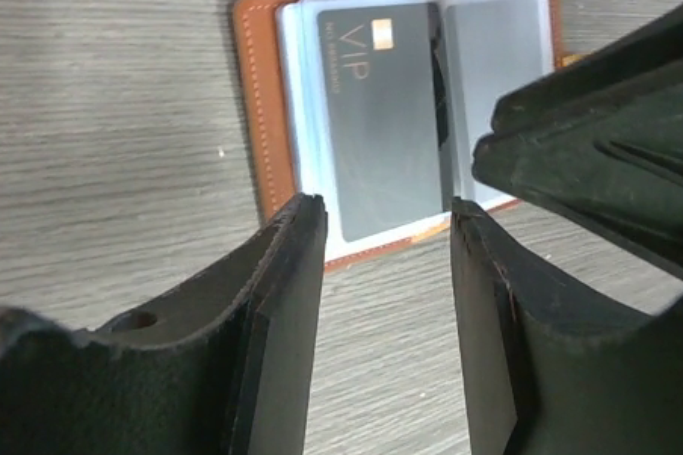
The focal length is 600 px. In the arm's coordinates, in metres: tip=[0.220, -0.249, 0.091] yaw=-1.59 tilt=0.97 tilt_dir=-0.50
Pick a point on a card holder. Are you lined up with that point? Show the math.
Card holder: pixel (257, 18)
Spot straight below the gripper: (273, 184)
Gap right in the picture ≈ -0.006 m
Gap up in the picture ≈ 0.057 m
Picture right, in the arm's axes = (cos(yaw), sin(yaw)) = (cos(-1.59), sin(-1.59)) = (-0.019, -1.000)
Picture up, in the arm's axes = (-sin(yaw), cos(yaw)) = (1.000, -0.019)
Move = gap right * picture right + gap up * picture up = -0.006 * (-0.019, -1.000) + 0.057 * (1.000, -0.019) = (0.057, 0.005) m
New position = tip + move = (0.220, -0.249) + (0.057, 0.005) = (0.277, -0.244) m
Distance to move = sqrt(0.057^2 + 0.005^2) = 0.057 m
Lined up (within 0.02 m)? 0.057 >= 0.02, so no
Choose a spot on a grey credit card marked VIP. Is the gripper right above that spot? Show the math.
Grey credit card marked VIP: pixel (375, 49)
Spot straight below the gripper: (273, 184)
Gap right in the picture ≈ 0.037 m
Gap up in the picture ≈ 0.048 m
Picture right, in the arm's axes = (cos(yaw), sin(yaw)) = (cos(-1.59), sin(-1.59)) = (-0.019, -1.000)
Picture up, in the arm's axes = (-sin(yaw), cos(yaw)) = (1.000, -0.019)
Move = gap right * picture right + gap up * picture up = 0.037 * (-0.019, -1.000) + 0.048 * (1.000, -0.019) = (0.047, -0.038) m
New position = tip + move = (0.220, -0.249) + (0.047, -0.038) = (0.267, -0.287) m
Distance to move = sqrt(0.047^2 + (-0.038)^2) = 0.060 m
Lined up (within 0.02 m)? 0.060 >= 0.02, so no
